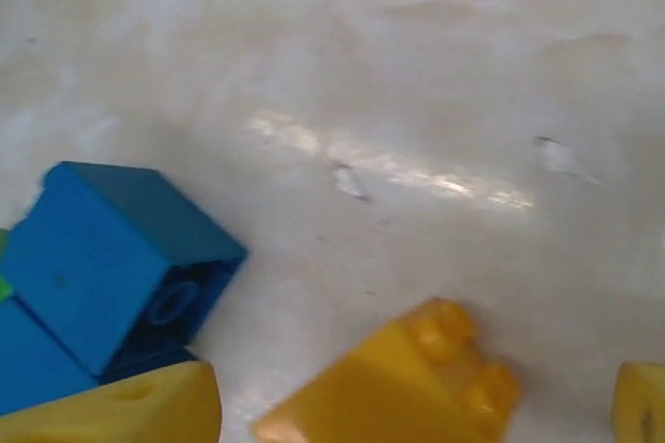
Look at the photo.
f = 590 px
Q: If the gripper closed right now aiming at the blue brick at [100, 284], on which side of the blue brick at [100, 284], from the camera's view, would the gripper close, right or left?
A: Right
Q: If the left side of the image is trimmed away right up to the gripper, is the blue brick at [100, 284] removed?
A: Yes
